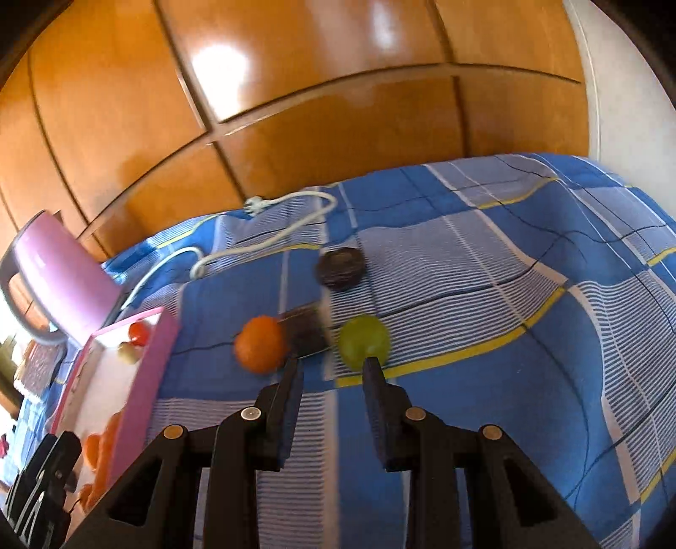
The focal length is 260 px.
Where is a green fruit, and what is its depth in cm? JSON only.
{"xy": [364, 336], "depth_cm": 14.1}
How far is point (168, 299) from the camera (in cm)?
26.3
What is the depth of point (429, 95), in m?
0.287
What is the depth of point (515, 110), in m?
0.278
